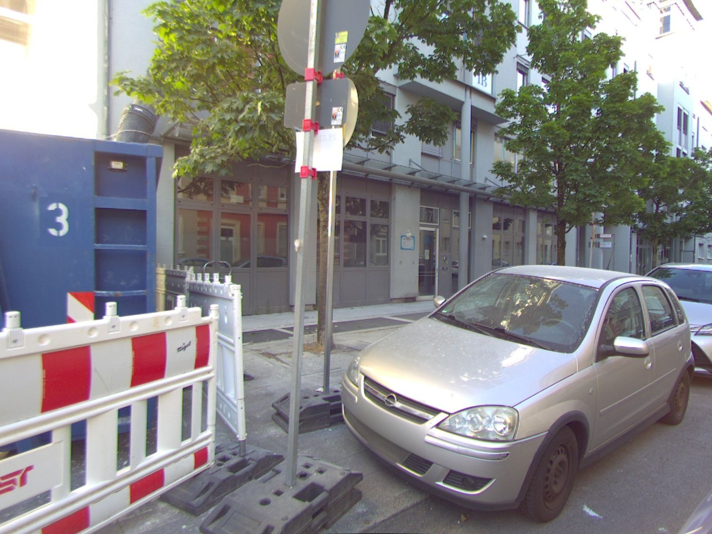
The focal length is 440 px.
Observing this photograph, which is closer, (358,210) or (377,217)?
(377,217)

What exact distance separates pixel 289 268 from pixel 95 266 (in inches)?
306

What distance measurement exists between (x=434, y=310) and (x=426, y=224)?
10.4 m

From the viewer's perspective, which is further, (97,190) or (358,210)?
(358,210)

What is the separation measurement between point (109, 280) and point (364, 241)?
938cm

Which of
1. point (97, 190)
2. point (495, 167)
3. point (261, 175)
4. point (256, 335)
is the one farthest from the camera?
point (495, 167)

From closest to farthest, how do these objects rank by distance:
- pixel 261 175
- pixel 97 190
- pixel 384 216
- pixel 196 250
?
pixel 97 190
pixel 196 250
pixel 261 175
pixel 384 216

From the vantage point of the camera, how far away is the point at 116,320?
10.5 feet

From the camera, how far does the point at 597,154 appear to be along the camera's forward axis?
396 inches

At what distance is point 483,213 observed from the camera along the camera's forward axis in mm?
15706

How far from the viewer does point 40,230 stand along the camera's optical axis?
2.87m

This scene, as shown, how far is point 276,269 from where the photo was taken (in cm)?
1063

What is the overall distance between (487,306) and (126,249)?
9.05ft

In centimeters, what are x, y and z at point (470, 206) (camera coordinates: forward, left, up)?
(1545, -407, 205)

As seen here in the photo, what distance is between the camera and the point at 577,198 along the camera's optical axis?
936 cm

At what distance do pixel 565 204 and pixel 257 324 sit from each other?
22.9 ft

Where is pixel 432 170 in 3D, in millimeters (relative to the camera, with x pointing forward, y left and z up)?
(14124, -2482, 2994)

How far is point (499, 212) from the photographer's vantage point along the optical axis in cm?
1658

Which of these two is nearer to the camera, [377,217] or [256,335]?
[256,335]

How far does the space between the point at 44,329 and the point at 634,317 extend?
4.37m

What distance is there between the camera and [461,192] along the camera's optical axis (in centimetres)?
1402

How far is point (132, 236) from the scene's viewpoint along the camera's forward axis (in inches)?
127

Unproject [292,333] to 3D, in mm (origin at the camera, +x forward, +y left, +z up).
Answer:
(7793, 1106, -1107)
